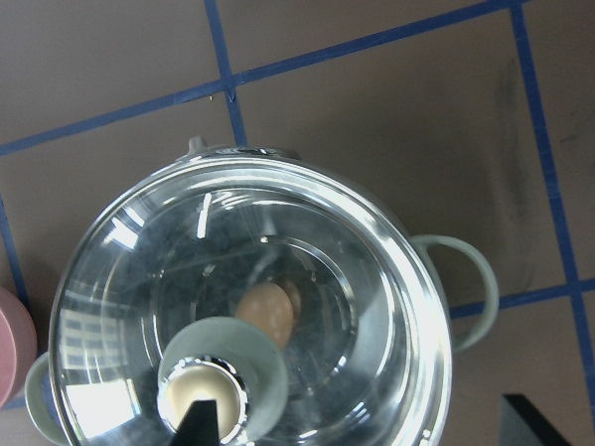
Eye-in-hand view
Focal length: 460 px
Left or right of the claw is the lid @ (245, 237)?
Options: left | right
left
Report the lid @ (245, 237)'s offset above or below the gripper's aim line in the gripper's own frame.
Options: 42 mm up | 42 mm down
42 mm up
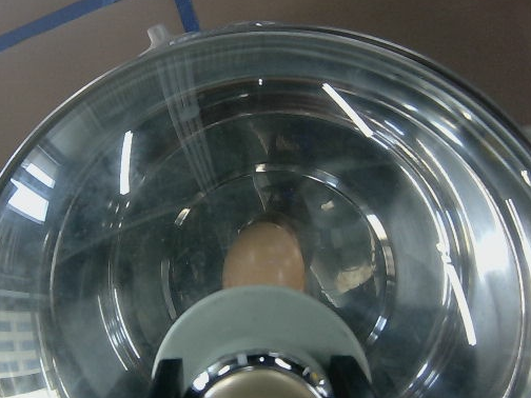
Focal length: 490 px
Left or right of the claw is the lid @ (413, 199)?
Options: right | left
right
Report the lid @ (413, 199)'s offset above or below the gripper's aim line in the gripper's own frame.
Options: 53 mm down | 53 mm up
53 mm up
